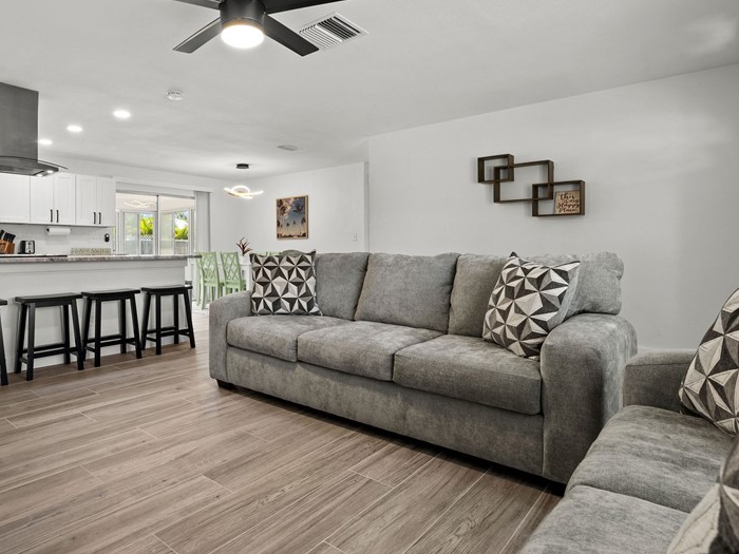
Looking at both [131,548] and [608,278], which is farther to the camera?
[608,278]

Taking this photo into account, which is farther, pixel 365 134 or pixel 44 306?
pixel 365 134

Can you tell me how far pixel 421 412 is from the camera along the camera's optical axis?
2478 millimetres

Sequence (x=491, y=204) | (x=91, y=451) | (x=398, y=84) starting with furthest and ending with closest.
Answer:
(x=491, y=204)
(x=398, y=84)
(x=91, y=451)

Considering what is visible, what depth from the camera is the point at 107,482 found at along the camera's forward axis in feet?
6.52

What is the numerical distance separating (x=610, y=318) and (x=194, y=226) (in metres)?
7.94

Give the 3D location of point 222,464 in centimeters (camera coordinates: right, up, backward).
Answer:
(-69, -87, -222)

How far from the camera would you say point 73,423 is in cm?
262

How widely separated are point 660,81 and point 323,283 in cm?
343

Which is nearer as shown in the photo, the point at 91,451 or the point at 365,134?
the point at 91,451

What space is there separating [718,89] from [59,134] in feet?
21.8

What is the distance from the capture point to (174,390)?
3.31m

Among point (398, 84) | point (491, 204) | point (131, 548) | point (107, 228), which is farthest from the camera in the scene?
point (107, 228)

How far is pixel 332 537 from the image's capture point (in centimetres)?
174

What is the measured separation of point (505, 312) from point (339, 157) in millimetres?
5746

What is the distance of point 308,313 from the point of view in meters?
3.47

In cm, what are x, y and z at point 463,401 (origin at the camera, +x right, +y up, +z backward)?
(41, -57, -236)

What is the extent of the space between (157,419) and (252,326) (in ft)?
2.65

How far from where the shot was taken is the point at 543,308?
7.84ft

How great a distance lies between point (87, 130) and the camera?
17.5 ft

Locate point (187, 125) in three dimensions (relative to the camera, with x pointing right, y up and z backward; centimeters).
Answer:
(-211, 175, -531)

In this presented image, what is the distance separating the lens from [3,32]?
9.31ft

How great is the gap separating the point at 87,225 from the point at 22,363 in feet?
12.3
